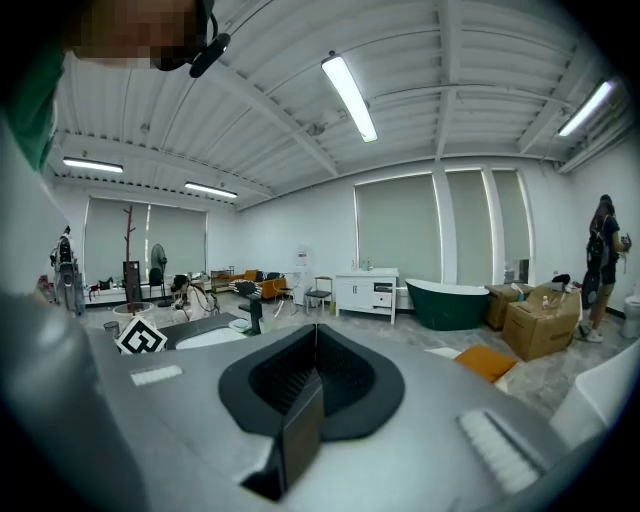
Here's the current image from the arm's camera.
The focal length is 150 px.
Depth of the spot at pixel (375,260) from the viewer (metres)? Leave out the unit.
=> 2.67
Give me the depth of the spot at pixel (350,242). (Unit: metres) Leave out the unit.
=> 2.86
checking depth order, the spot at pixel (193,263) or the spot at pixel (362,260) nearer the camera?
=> spot at pixel (362,260)
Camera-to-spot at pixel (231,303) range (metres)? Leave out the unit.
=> 3.02
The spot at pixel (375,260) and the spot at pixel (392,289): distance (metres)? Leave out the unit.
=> 0.75
